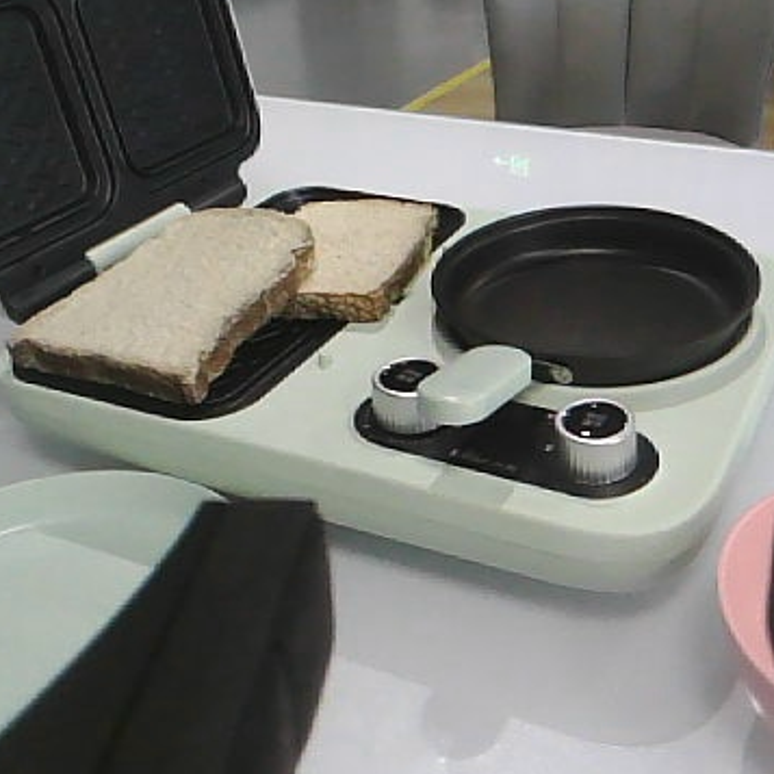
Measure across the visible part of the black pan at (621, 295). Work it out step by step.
Real size ≈ 15.6 cm
Endpoints: (434, 295), (755, 295)
Size in pixels = 755 − 434 = 321 px
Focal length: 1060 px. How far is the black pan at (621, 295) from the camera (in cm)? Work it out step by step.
Distance from the camera = focal length × real size ÷ size in pixels = 1060 × 15.6 ÷ 321 = 51.5 cm
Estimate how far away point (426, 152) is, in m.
0.92
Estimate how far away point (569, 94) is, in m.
1.83
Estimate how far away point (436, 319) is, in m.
0.54
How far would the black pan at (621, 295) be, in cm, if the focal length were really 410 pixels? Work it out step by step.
Distance from the camera = focal length × real size ÷ size in pixels = 410 × 15.6 ÷ 321 = 19.9 cm
